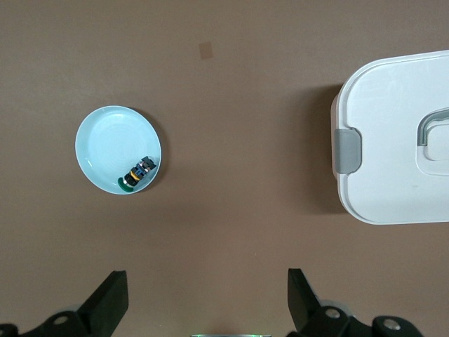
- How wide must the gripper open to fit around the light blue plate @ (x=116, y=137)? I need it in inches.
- 7.2 inches
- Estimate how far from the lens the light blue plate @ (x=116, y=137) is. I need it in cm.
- 57.0 centimeters
